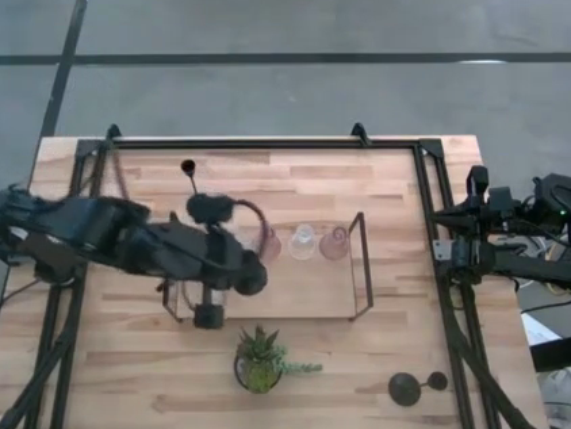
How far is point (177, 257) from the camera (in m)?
0.475
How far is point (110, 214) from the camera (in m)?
0.518
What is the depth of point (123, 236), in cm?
50.7
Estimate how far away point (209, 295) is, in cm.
59.3
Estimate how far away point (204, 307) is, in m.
0.572
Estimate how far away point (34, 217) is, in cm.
56.1
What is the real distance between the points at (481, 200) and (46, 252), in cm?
79.9
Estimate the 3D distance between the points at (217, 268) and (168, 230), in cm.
8.8
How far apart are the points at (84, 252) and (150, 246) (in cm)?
9.5
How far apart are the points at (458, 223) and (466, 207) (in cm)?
3.2
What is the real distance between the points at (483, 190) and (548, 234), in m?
0.123
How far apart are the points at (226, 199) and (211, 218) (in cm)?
3.4
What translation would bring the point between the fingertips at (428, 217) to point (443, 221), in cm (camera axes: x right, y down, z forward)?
1.9, 0.7, -1.9
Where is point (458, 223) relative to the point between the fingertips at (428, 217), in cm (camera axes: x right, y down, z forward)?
3.9, 1.1, -3.1
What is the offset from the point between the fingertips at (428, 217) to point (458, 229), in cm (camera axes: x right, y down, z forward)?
4.9, 2.2, -1.0
